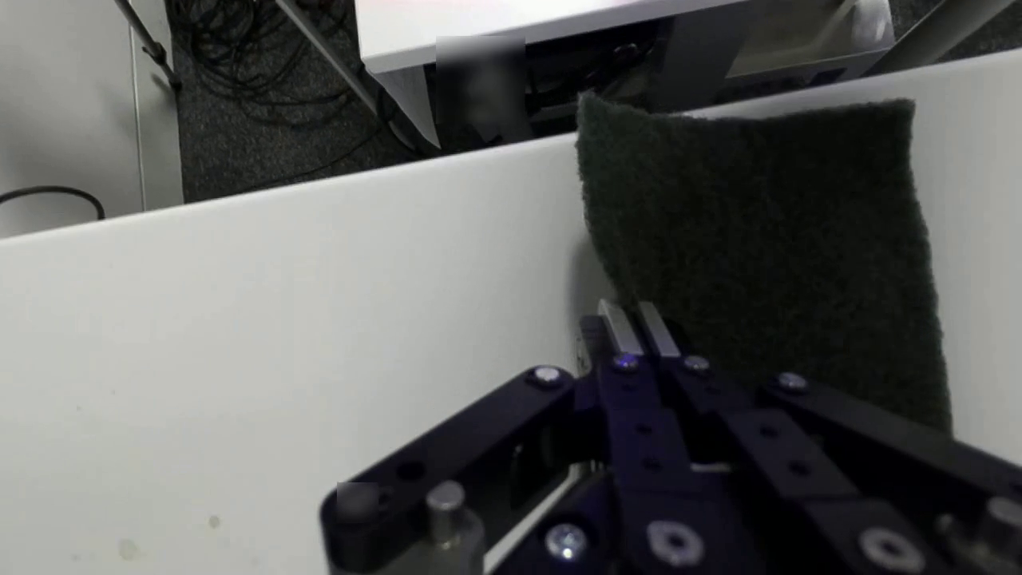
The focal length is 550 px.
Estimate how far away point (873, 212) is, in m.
0.18
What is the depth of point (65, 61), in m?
1.05
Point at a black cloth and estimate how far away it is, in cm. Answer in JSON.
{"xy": [766, 232], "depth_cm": 17.5}
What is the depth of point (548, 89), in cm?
76.2
